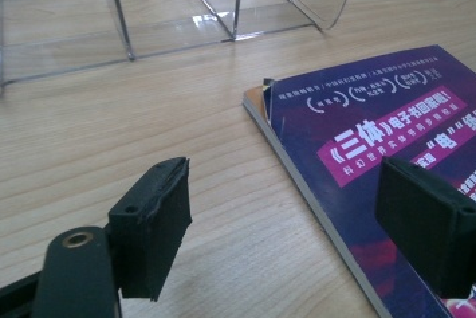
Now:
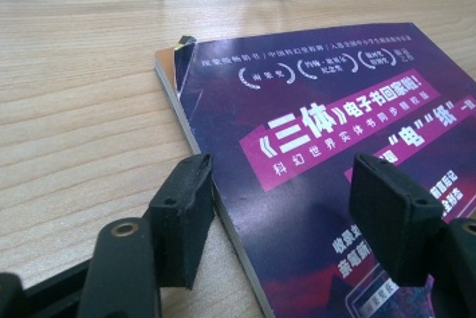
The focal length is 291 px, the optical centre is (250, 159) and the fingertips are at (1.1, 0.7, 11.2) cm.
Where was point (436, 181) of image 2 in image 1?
[469, 175]
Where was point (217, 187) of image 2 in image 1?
[308, 185]
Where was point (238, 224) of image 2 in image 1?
[326, 210]
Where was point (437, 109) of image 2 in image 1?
[466, 117]
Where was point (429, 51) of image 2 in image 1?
[455, 68]
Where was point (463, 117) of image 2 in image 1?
out of view
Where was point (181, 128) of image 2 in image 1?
[271, 146]
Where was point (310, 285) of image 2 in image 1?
[382, 248]
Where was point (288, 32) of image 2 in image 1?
[338, 66]
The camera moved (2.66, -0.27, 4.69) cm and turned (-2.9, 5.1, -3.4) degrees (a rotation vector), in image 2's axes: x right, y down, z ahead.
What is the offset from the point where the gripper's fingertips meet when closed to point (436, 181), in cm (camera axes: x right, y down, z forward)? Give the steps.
Match in image 1: (469, 175)
Lens distortion: small, but the shift is too small to rely on once the turn is undone
Estimated depth ≈ 12.9 cm
Right of the camera = (x - centre x) × depth / focal length = (436 - 250) × 12.9 / 291 = 8.2 cm
Down from the camera = (y - centre y) × depth / focal length = (181 - 159) × 12.9 / 291 = 1.0 cm
From the fingertips = (right, down, depth) - fingertips = (8.2, 1.0, 12.9) - (1.1, 0.7, 11.2) = (7.1, 0.3, 1.7) cm
Between the fingers? no
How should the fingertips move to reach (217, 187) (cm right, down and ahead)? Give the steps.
Match in image 1: (308, 185)
Lens distortion: small
Corrected for the turn = (308, 185) rotated by (2.9, -5.1, 3.4) degrees = (280, 173)
Shift in x = 280 - 217 = 63 px
Pixels from centre = 280 - 250 = 30 px
Depth = (focal length × move right - pixels from centre × move ahead) / shift = (291 × 2.66 - 30 × 4.69) / 63 = (774.06 - 140.7) / 63 = 633.36 / 63 = 10.1 cm
Right of the camera = (x - centre x) × depth / focal length = (217 - 250) × 10.1 / 291 = -1.1 cm
Down from the camera = (y - centre y) × depth / focal length = (187 - 159) × 10.1 / 291 = 1.0 cm
From the fingertips = (right, down, depth) - fingertips = (-1.1, 1.0, 10.1) - (1.1, 0.7, 11.2) = (-2.2, 0.3, -1.1) cm
Between the fingers? maybe
